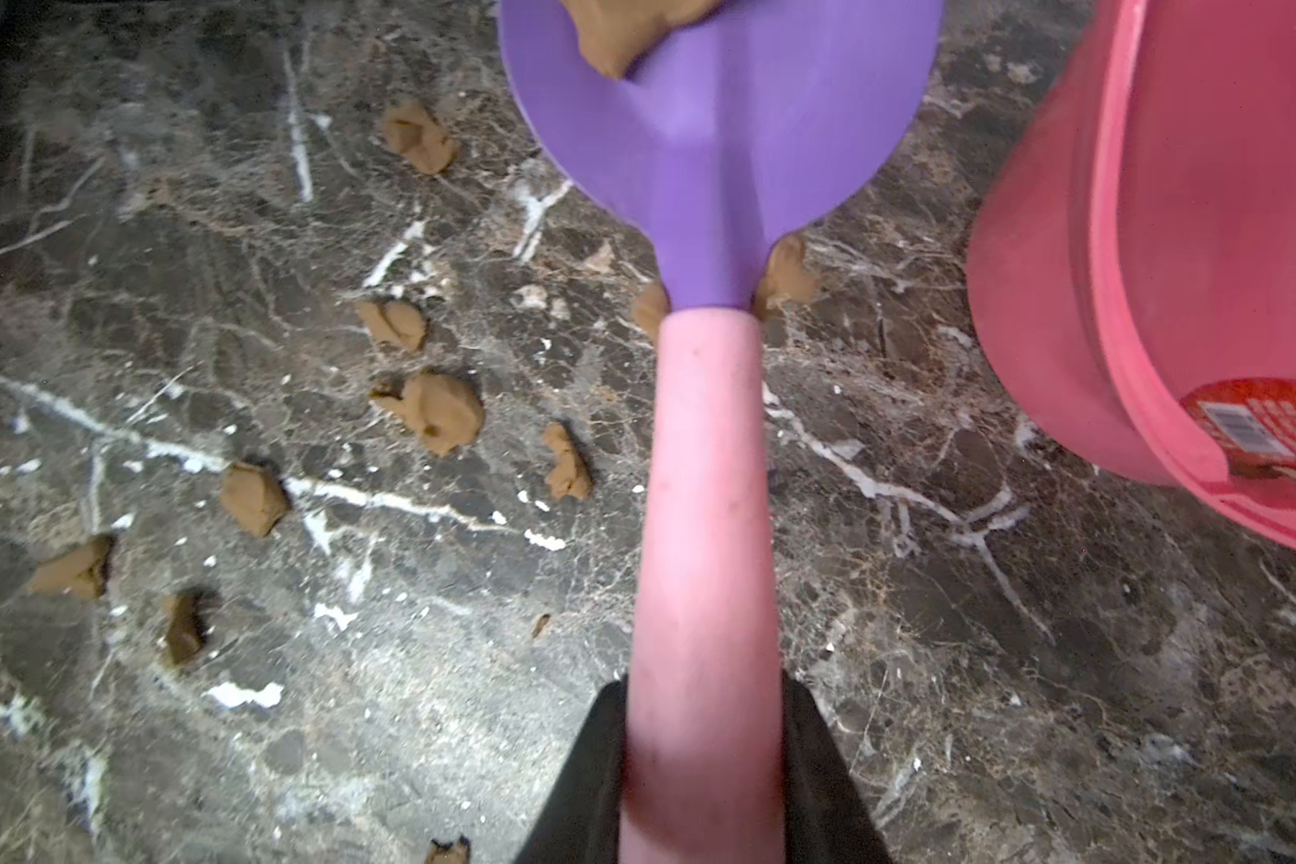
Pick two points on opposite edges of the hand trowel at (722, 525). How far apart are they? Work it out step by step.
Real size ~ 11.1 cm
Edge pixels: (722, 4), (722, 820)
Apparent size = 820 - 4 = 816 px
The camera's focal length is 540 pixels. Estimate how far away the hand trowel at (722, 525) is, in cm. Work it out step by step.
Distance = focal length * real size / apparent size = 540 * 11.1 / 816 = 7.3 cm
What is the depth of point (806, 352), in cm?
23.7
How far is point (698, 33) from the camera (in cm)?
8.8
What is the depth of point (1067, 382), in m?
0.18
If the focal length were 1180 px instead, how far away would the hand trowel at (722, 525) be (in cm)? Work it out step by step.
Distance = focal length * real size / apparent size = 1180 * 11.1 / 816 = 16.1 cm
